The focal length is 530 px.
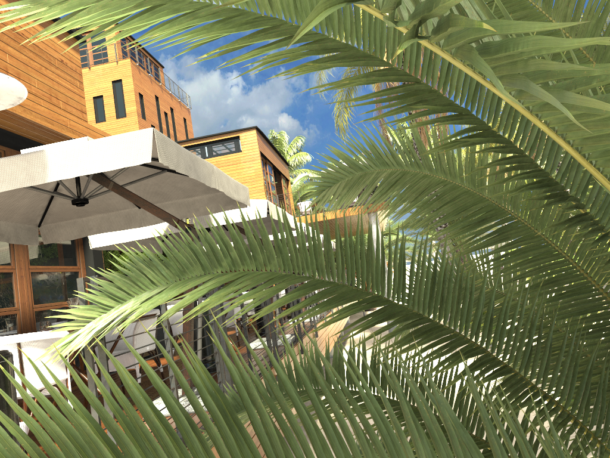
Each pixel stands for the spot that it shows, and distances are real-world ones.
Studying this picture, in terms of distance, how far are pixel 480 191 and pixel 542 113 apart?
5.58 ft

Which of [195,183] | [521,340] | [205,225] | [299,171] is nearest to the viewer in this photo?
[521,340]

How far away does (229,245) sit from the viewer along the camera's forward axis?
199 centimetres

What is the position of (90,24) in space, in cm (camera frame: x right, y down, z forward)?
(-60, -54, 147)

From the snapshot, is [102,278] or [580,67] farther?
[102,278]

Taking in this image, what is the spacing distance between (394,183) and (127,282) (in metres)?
1.35

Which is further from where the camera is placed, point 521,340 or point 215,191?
point 215,191

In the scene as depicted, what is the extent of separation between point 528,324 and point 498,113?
0.68 metres

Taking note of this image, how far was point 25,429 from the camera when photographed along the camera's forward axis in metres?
3.20

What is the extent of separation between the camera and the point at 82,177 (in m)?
4.97

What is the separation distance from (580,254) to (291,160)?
4275 centimetres

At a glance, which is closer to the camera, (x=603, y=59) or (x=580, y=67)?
(x=580, y=67)

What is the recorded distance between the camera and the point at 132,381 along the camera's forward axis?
37.6 inches

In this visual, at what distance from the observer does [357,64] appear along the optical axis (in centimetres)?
133

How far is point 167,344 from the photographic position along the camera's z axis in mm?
3032

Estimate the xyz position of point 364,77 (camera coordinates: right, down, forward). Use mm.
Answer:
(147, -349, 1306)

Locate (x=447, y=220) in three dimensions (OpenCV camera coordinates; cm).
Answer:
(61, 1, 225)

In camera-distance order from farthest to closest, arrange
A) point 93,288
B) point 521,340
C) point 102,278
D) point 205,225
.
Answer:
point 205,225 > point 102,278 > point 93,288 > point 521,340

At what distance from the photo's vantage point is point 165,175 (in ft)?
16.7

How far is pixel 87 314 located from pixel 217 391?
54.7 inches

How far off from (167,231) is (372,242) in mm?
5152

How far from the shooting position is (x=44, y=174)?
3.23m

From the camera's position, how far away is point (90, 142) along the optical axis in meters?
3.21
